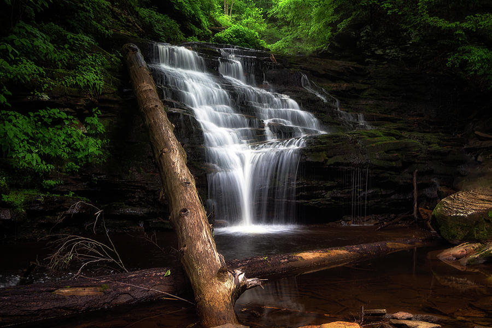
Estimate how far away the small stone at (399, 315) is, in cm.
218.8
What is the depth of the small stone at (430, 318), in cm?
218.4
